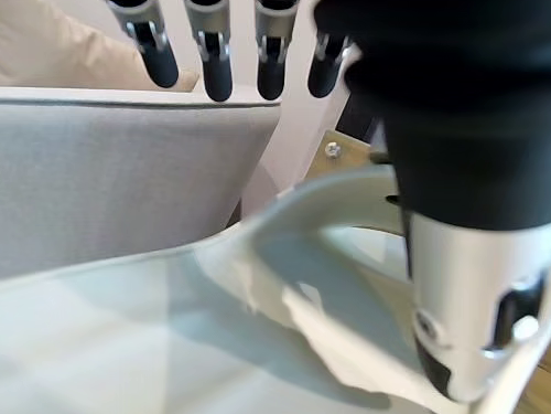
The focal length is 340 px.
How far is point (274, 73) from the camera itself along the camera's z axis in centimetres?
16.8

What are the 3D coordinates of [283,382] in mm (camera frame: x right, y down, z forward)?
(4, 84, 164)

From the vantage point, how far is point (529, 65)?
53mm

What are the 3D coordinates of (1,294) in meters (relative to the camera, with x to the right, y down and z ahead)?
(-0.152, 0.048, 0.182)

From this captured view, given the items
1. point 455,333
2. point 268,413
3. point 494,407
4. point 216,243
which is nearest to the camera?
point 455,333

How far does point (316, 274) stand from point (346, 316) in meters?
0.026

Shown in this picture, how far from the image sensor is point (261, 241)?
19.3 cm

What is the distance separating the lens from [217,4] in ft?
0.450

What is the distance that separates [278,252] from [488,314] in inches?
4.74

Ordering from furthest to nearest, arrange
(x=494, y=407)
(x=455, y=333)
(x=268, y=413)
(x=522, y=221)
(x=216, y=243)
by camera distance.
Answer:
1. (x=216, y=243)
2. (x=268, y=413)
3. (x=494, y=407)
4. (x=455, y=333)
5. (x=522, y=221)

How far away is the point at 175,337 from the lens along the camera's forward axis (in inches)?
7.09

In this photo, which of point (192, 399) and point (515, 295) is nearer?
point (515, 295)

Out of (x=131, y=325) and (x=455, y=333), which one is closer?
(x=455, y=333)

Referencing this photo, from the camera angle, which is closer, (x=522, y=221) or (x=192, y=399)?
(x=522, y=221)

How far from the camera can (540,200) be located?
6.6 centimetres

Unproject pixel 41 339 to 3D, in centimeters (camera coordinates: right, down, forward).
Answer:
(-12.1, 6.8, 17.1)

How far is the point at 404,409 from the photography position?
149 millimetres

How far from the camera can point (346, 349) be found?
6.53 inches

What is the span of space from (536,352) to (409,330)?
4.8cm

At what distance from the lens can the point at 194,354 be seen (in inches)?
6.86
